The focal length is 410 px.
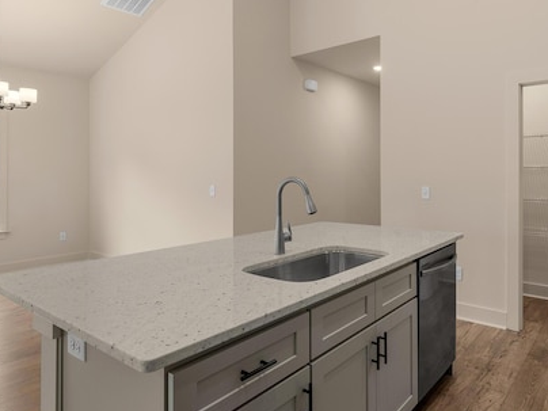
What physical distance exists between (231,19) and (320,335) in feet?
11.1

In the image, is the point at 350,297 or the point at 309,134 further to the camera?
the point at 309,134

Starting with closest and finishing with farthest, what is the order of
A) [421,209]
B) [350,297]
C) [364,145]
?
1. [350,297]
2. [421,209]
3. [364,145]

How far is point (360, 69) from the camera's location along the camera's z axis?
5046 millimetres

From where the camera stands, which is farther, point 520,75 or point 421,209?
point 421,209

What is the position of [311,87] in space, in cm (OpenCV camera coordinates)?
(45, -139, 475)

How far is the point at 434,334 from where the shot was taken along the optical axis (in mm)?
2264

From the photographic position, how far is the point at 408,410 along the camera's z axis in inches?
80.2

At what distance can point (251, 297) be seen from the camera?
53.3 inches

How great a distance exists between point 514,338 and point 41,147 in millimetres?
5972

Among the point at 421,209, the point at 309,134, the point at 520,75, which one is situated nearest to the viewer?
the point at 520,75

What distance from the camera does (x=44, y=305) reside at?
1336 mm

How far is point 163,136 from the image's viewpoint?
16.1ft

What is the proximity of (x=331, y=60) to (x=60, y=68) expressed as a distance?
3.74 meters

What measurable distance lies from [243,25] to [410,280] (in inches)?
122

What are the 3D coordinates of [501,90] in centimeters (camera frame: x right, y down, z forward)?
(187, -95, 315)

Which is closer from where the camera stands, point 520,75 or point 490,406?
point 490,406

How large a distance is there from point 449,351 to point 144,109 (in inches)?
172

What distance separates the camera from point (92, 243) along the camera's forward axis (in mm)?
6405

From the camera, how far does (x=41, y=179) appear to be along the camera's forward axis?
19.4 ft

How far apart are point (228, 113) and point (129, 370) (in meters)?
3.17

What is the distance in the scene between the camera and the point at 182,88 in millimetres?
4619

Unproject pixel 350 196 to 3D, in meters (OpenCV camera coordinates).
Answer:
(1.04, -0.14, 5.48)
